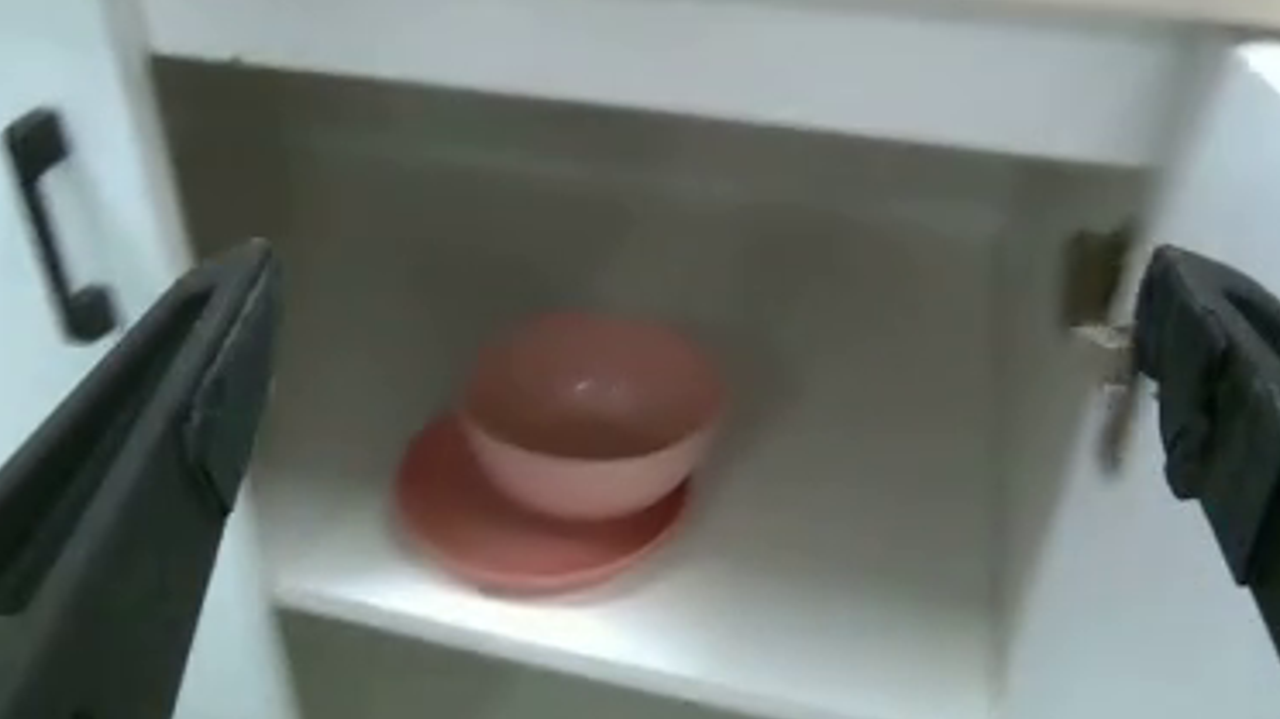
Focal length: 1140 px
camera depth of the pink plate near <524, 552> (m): 0.571
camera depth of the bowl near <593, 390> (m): 0.649
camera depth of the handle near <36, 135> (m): 0.418
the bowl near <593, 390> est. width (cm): 13.2
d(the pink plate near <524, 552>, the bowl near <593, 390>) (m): 0.113
